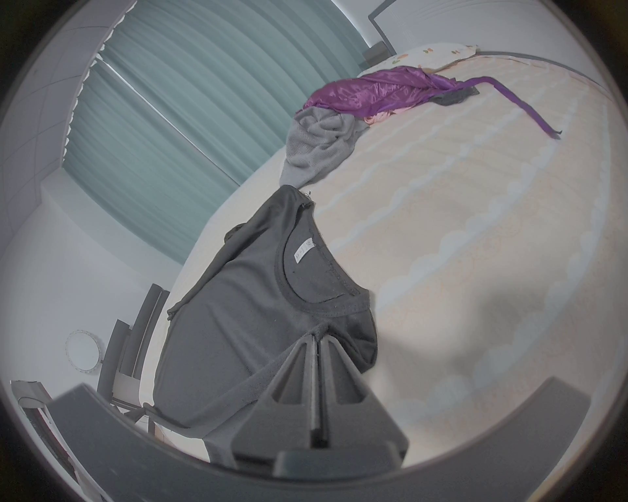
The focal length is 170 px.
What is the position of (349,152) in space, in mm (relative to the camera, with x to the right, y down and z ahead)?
(68, -186, 290)

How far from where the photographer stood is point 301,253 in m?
0.203

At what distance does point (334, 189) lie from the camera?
251mm

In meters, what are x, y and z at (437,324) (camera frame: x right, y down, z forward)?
(0.076, 0.045, 0.085)

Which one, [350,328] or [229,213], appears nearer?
[350,328]

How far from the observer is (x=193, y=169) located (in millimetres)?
1334

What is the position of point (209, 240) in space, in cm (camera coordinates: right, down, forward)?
(-50.0, -5.2, 73.3)

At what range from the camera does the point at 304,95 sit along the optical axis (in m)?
1.066

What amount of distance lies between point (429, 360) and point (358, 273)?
3.41 inches

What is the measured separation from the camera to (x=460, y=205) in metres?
0.113

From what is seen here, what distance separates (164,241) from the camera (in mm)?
1845

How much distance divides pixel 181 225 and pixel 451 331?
241.0 cm

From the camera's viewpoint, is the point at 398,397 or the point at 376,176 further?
the point at 376,176

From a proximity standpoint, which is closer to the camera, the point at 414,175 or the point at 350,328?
the point at 350,328

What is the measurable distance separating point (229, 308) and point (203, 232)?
46.21 inches

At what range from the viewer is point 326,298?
143 millimetres

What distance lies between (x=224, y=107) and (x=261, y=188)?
1.170m

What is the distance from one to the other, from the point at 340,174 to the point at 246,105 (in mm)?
1441

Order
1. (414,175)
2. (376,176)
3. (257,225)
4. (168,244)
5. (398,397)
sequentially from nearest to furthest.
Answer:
(398,397) → (414,175) → (376,176) → (257,225) → (168,244)

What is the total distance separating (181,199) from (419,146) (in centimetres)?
211.6

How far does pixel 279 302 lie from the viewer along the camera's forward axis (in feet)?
0.574

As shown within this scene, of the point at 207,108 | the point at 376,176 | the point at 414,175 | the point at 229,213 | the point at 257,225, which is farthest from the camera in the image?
the point at 207,108

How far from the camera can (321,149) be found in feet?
0.901
